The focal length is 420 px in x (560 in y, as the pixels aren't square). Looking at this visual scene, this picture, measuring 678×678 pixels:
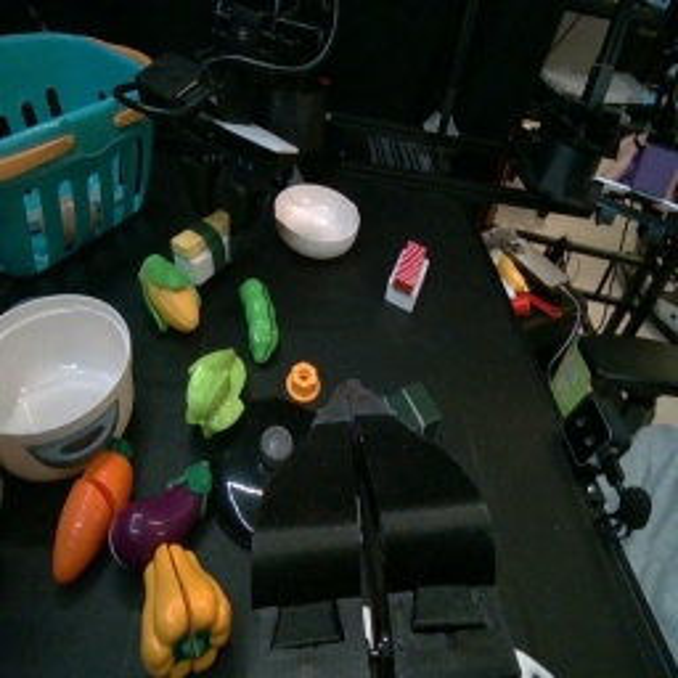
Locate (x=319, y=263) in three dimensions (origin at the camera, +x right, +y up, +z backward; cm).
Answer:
(-2.8, 7.8, -54.1)

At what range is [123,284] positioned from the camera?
44.9 cm

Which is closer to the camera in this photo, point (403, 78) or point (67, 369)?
point (67, 369)

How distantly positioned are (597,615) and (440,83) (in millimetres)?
800

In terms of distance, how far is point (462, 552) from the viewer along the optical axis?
7.1 cm

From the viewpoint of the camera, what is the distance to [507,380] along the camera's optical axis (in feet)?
1.544

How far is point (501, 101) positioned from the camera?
2.975ft

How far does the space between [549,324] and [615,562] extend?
2.060 ft

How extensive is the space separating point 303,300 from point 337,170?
0.909 feet

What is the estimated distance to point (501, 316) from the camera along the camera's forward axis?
539 mm

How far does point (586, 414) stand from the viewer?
1.353 feet

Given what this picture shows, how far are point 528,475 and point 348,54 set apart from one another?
2.334 feet

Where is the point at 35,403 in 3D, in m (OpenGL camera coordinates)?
(-0.255, -0.038, -0.344)

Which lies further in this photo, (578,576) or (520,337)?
(520,337)

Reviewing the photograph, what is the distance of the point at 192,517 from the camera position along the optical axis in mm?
297

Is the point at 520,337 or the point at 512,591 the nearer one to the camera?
the point at 512,591

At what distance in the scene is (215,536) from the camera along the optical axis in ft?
1.032
